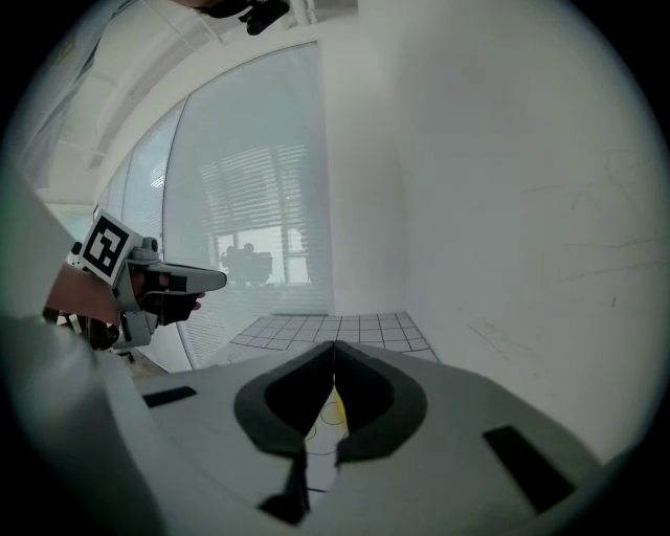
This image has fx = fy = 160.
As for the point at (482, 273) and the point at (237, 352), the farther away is the point at (237, 352).
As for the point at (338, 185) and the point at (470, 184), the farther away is the point at (338, 185).
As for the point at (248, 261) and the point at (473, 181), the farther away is the point at (248, 261).
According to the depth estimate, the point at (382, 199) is 0.524 m from the camera.
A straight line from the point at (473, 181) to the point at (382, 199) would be 0.361 m long.
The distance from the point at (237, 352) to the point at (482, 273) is 0.583 m.
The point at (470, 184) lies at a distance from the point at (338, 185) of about 0.434 m.
